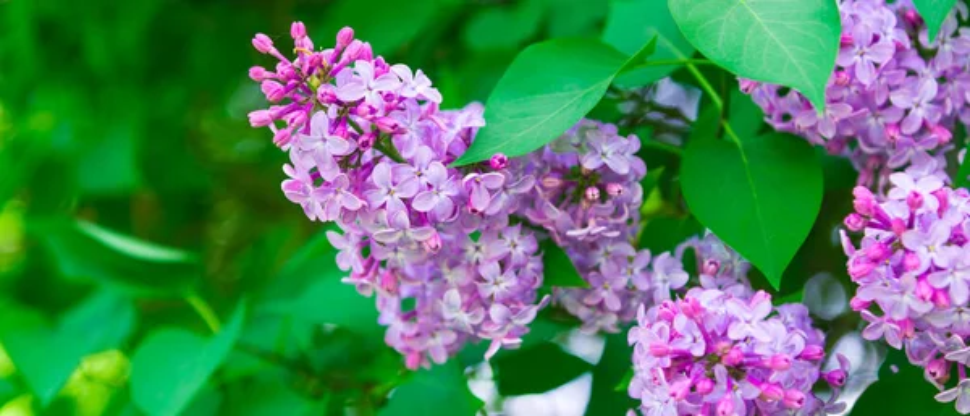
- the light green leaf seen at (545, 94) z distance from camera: 0.534 m
